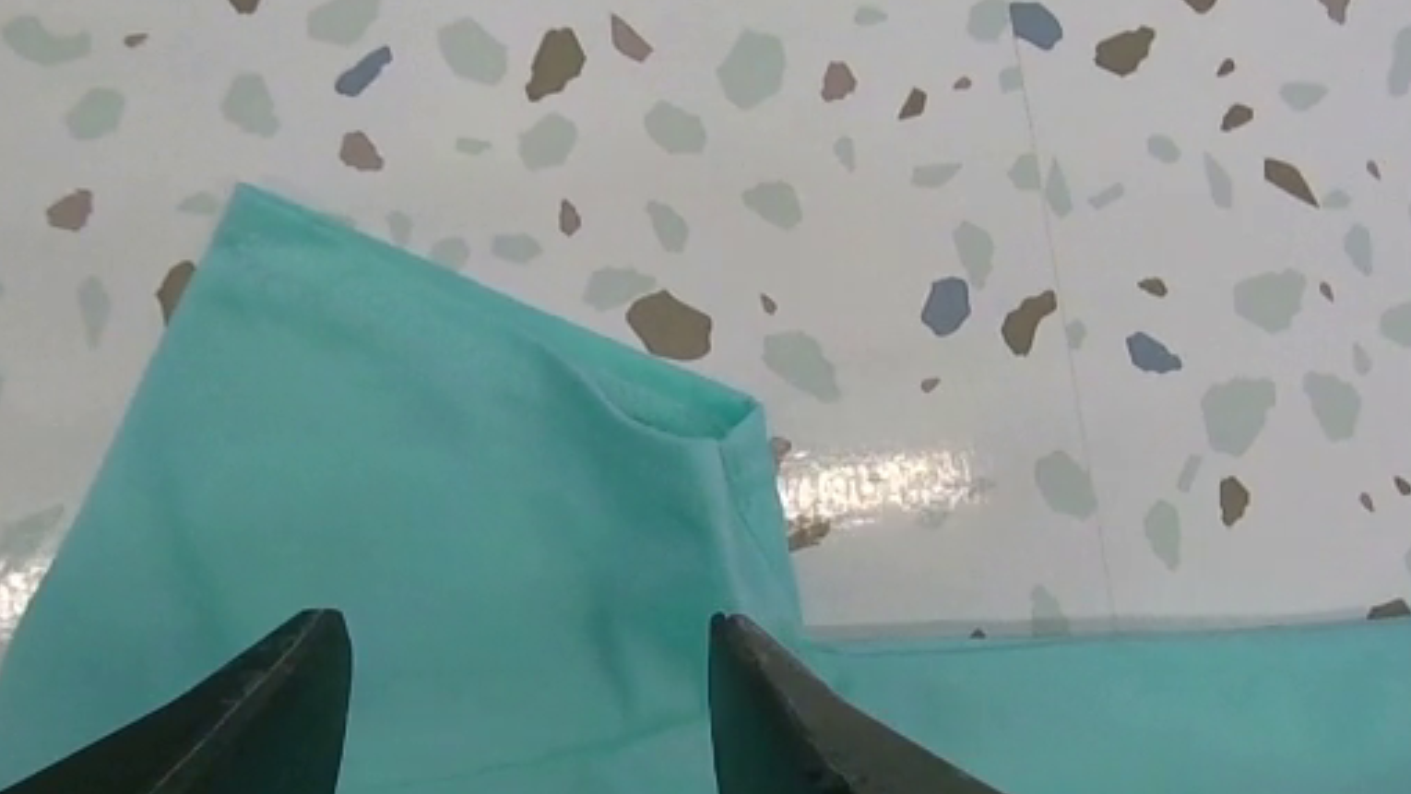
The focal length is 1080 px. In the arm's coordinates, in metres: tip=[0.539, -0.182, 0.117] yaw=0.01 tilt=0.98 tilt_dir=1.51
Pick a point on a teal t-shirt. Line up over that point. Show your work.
Teal t-shirt: at (527, 504)
Spot straight below the gripper: (496, 622)
Error right in the picture: about 0.007 m
Error up in the picture: about 0.028 m
Picture right, in the arm's axes = (cos(yaw), sin(yaw)) = (cos(0.01), sin(0.01)) = (1.000, 0.010)
Picture up, in the arm's axes = (-sin(yaw), cos(yaw)) = (-0.010, 1.000)
Move = error right * picture right + error up * picture up = 0.007 * (1.000, 0.010) + 0.028 * (-0.010, 1.000) = (0.007, 0.028) m
New position = tip + move = (0.539, -0.182) + (0.007, 0.028) = (0.546, -0.154) m
Distance to move = sqrt(0.007^2 + 0.028^2) = 0.029 m
Already lined up (within 0.02 m)? 0.029 >= 0.02, so no
